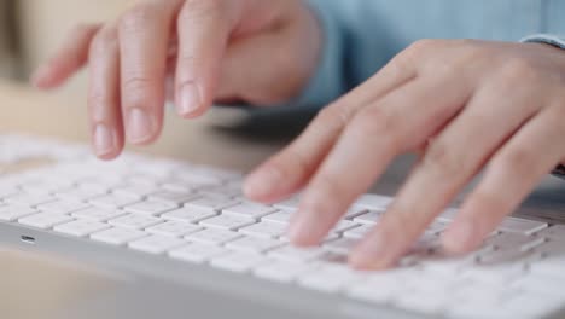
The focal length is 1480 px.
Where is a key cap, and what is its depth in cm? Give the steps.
Position in the image: (283, 271)
Edge pixels: (254, 272), (314, 268)
Span in pixels = sqrt((314 - 254)**2 + (272 - 268)**2) = 60 px
Real span ~ 1.8 cm
Depth = focal length * real span / span in pixels = 1480 * 1.8 / 60 = 44.4 cm
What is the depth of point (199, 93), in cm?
55.1
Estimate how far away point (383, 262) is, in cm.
44.0
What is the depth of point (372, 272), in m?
0.438
